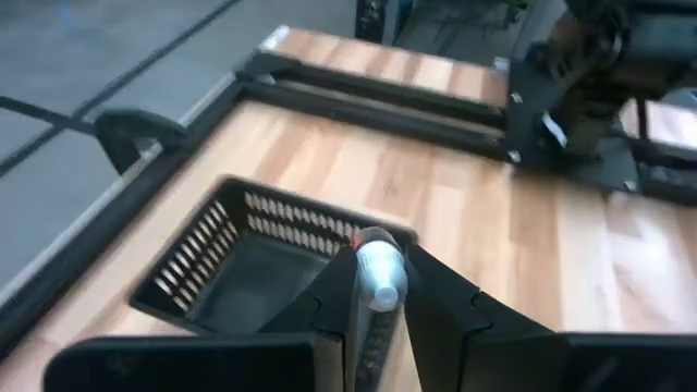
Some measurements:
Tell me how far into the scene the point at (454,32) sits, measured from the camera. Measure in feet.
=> 7.4 ft
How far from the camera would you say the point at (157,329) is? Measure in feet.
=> 0.8 ft
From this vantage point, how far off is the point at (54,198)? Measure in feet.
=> 4.7 ft
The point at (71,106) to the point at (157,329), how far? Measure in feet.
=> 7.1 ft
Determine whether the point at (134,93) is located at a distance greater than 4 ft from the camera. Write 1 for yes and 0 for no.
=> 1
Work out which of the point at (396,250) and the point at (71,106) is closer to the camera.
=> the point at (396,250)
